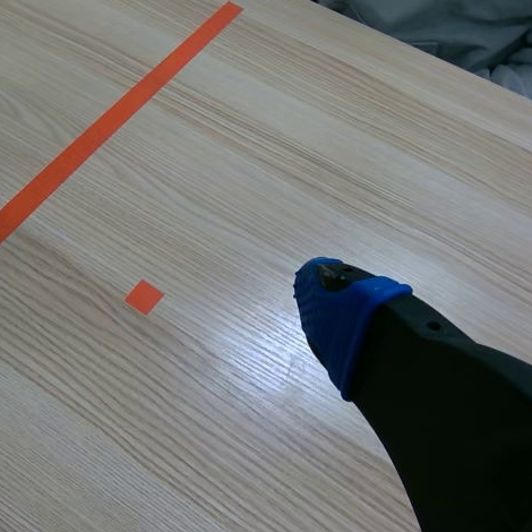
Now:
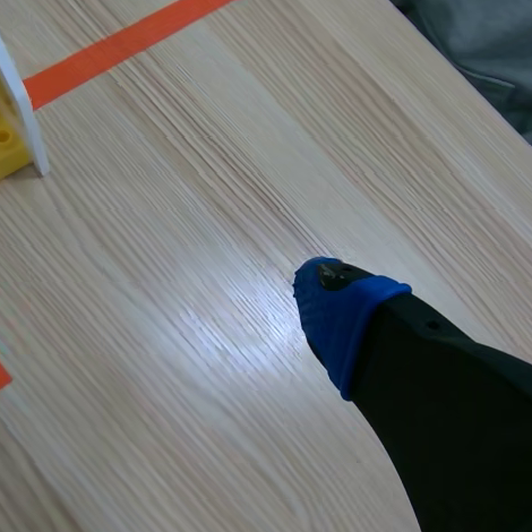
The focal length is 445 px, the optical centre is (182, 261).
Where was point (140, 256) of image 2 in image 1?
[219, 203]
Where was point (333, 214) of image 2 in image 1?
[340, 146]
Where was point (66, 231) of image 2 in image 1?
[163, 199]
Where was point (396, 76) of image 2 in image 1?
[349, 50]
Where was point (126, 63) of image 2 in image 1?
[163, 90]
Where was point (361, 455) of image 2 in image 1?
[423, 294]
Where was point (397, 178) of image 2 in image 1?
[376, 113]
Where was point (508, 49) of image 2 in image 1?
[424, 18]
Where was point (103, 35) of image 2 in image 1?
[141, 77]
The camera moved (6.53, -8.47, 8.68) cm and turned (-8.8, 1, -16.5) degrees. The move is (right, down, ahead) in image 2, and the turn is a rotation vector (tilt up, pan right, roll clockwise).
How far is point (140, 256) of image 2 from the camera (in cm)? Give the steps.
Same point in image 1: (219, 203)
Lens distortion: small
With the camera's turn undone = (219, 203) rotated by (8.8, -1, 16.5) degrees = (238, 145)
Disparity in y = 145 - 256 = -111 px
Pixels from centre = 145 - 261 = -116 px
Depth = (focal length * move down - pixels from centre * move ahead) / disparity = (445 * (-8.47) - (-116) * 8.68) / (-111) = (-3769.15 - (-1006.88)) / (-111) = -2762.27 / (-111) = 24.9 cm
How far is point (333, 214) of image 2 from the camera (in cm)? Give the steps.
Same point in image 1: (340, 146)
Lens distortion: small
With the camera's turn undone = (340, 146) rotated by (8.8, -1, 16.5) degrees = (375, 123)
Disparity in y = 123 - 214 = -91 px
Pixels from centre = 123 - 261 = -138 px
Depth = (focal length * move down - pixels from centre * move ahead) / disparity = (445 * (-8.47) - (-138) * 8.68) / (-91) = (-3769.15 - (-1197.84)) / (-91) = -2571.31 / (-91) = 28.3 cm
